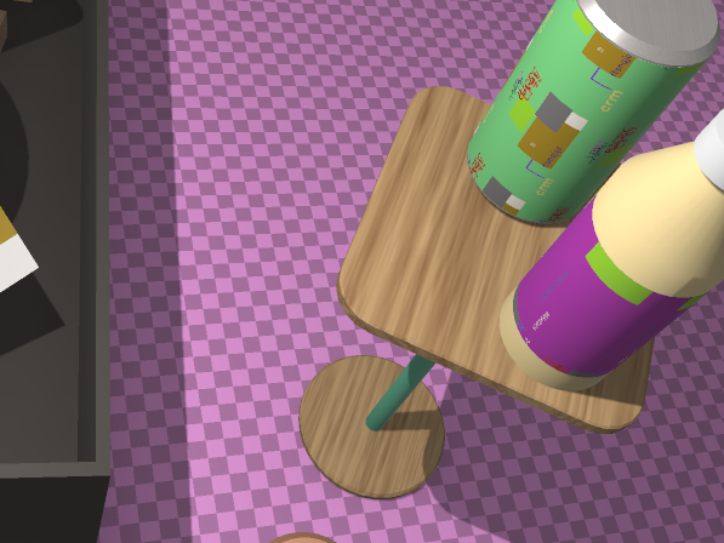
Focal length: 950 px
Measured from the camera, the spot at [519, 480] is 0.684 meters away.
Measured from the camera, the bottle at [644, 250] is 0.348 meters away.
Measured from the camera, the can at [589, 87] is 0.398 meters away.
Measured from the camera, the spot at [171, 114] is 0.762 meters away.
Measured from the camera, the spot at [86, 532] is 0.445 meters away.
